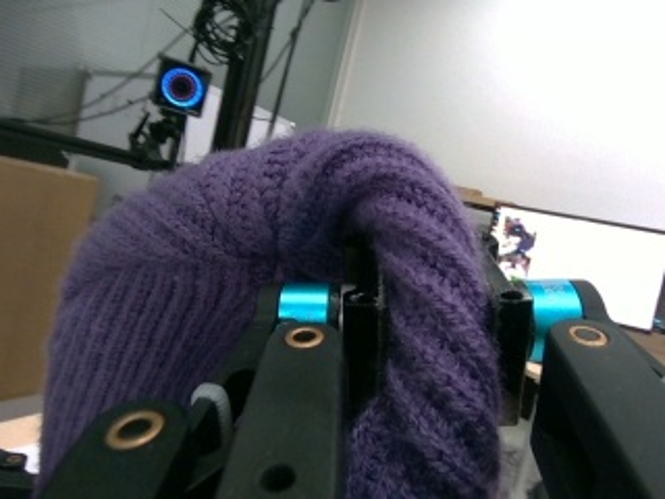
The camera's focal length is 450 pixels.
Which one is closer to the lens, point (308,194) or point (40,67), in this image? Answer in a sentence.
Looking at point (308,194) and point (40,67), what sits nearer the lens is point (308,194).
Is point (250,279) or point (456,107) the nearer one? Answer in a sentence.
Weighing point (250,279) against point (456,107) for camera distance, the nearer is point (250,279).
20 cm: is the hat @ (429,275) farther than that from the camera?
No.
Which one is deeper in the image, point (605,190) or point (512,206)? Answer in a sentence.
Comparing point (512,206) with point (605,190), the object at greater depth is point (605,190).
Along the viewing direction, how far away is point (71,414)? No need to be exact. Answer in a sentence.
The distance from the camera to point (71,414) is 9 cm.
What distance is there between the hat @ (429,275) and point (512,206)? No need to be exact. Answer in a sentence.
The direct distance between the hat @ (429,275) and point (512,206) works out to 174 cm.
How much is the distance from point (40,67) to point (250,279)? No need to be exact. Answer in a sentence.
From point (40,67) to point (250,279) it is 288 cm.
